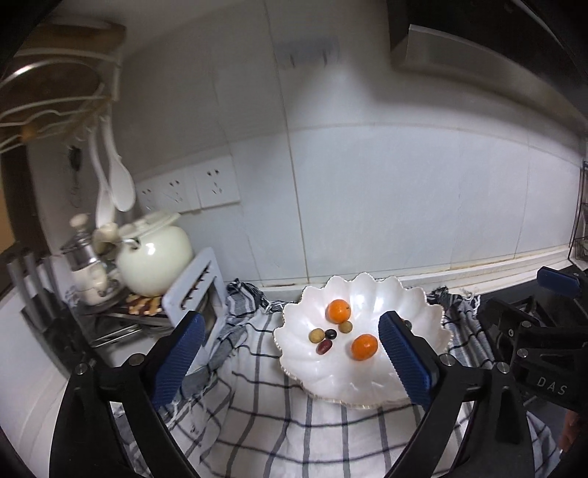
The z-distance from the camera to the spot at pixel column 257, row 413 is 27.2 cm.
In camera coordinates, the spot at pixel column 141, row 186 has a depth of 41.1 cm.
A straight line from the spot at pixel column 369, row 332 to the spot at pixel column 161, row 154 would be 53.7 cm long.
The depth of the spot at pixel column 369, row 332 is 37.9 cm.
